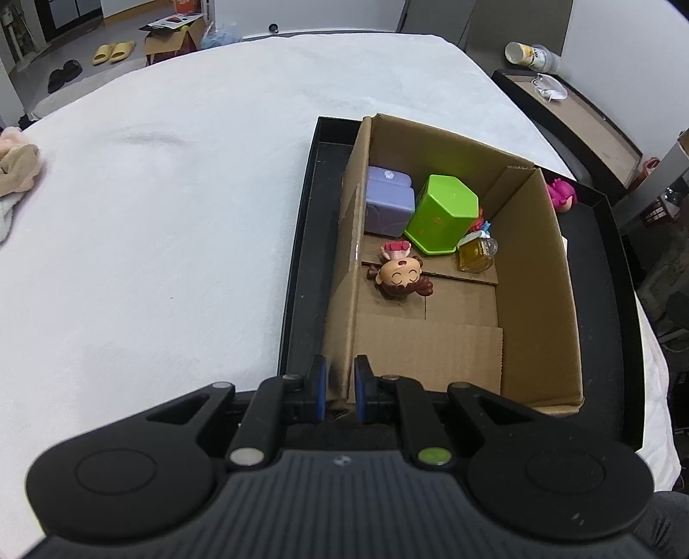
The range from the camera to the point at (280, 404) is 3.4 inches.
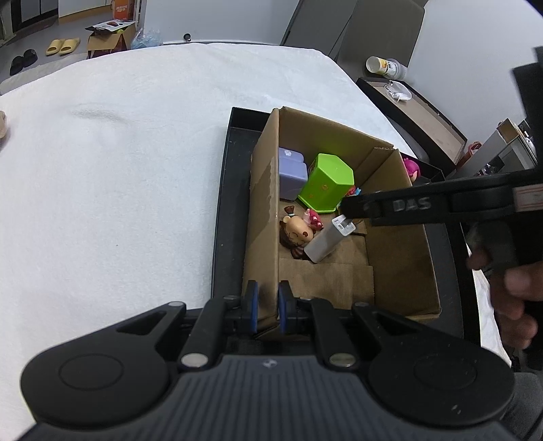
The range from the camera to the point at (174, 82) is 13.9 inches.
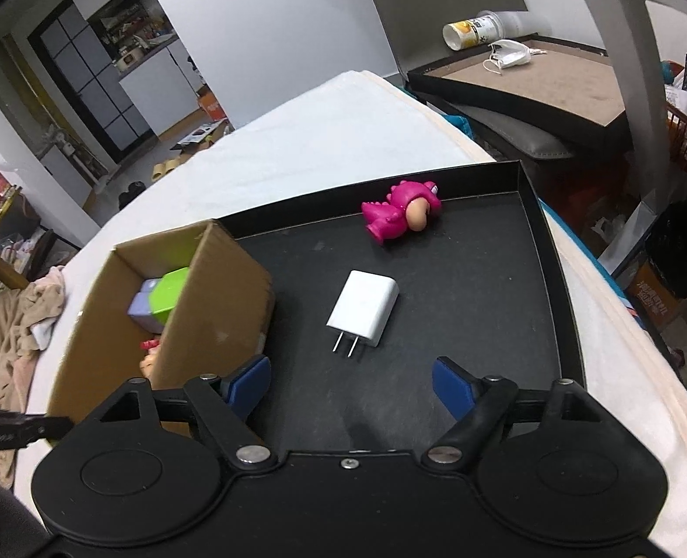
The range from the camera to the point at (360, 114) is 16.9 inches.
